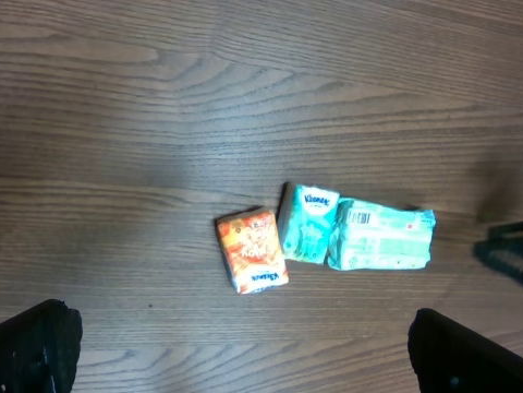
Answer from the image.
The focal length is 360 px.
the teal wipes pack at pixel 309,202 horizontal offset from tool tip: 6.4 centimeters right
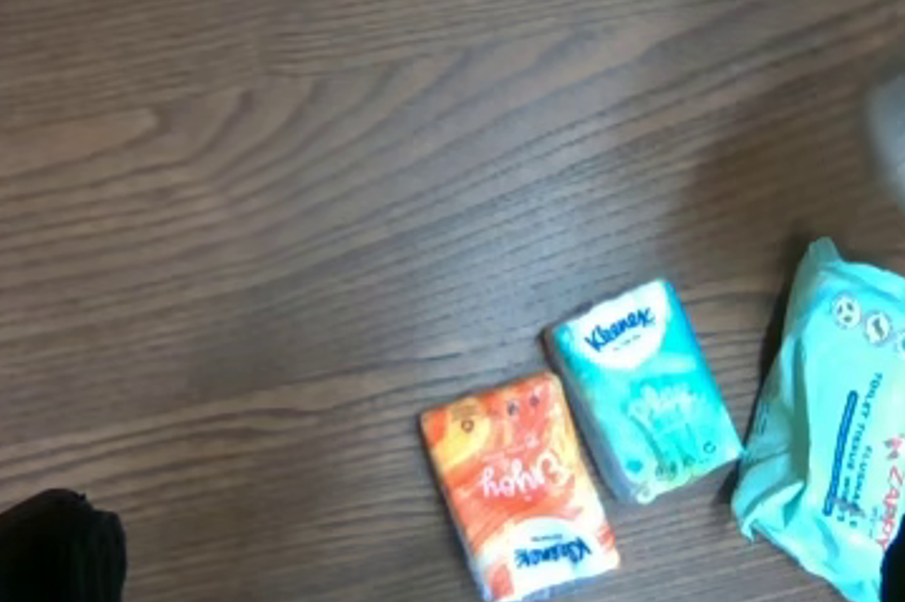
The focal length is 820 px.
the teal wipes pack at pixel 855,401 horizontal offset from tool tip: 13.7 centimeters right
